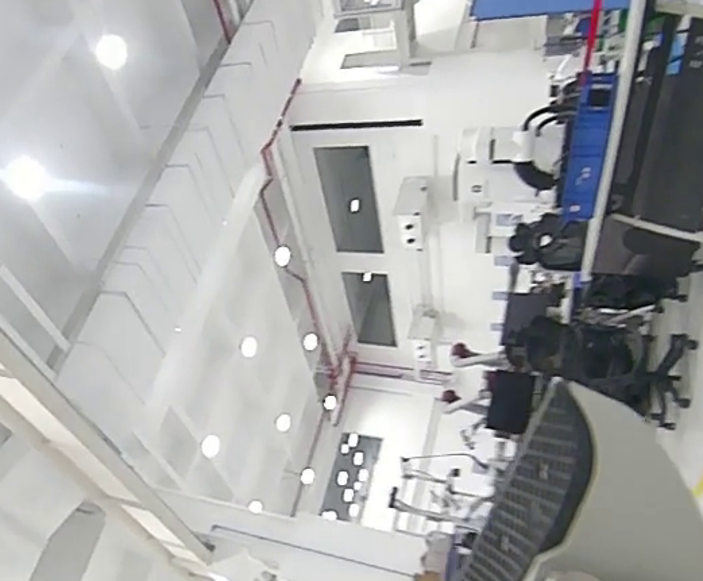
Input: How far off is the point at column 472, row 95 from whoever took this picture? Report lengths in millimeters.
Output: Roughly 7078 millimeters.
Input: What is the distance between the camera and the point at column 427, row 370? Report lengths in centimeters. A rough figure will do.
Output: Roughly 749 centimeters.
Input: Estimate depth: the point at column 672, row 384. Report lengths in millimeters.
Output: Roughly 4605 millimeters.
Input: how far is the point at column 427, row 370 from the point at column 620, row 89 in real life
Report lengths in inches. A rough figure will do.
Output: Roughly 193 inches.
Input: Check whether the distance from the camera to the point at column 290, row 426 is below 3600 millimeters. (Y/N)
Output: N.
